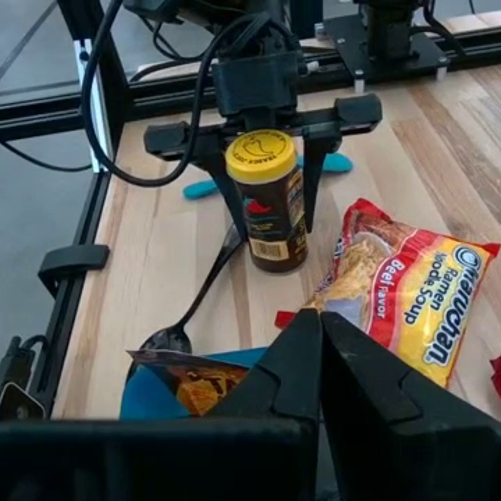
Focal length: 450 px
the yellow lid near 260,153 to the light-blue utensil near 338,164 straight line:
17 cm
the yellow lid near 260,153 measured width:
5 cm
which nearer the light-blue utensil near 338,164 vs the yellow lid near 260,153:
the yellow lid
